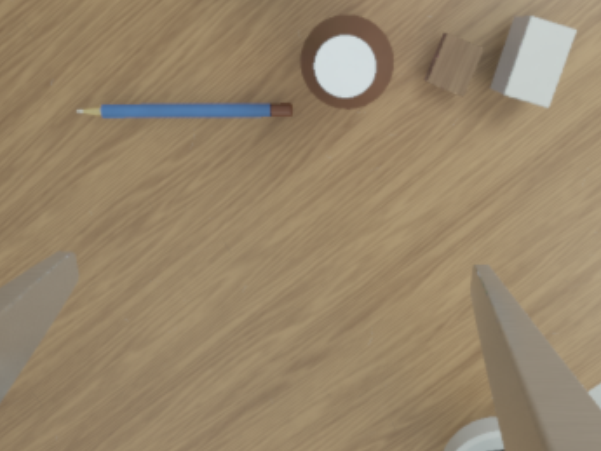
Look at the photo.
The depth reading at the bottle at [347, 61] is 11 in.
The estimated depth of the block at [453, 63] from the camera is 15 in.
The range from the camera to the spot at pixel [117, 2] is 16 in.
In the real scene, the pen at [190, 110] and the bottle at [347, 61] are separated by 6 in, point to point.
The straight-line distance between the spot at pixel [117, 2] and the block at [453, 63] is 9 in.
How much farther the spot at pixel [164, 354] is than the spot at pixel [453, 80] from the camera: 4 in.
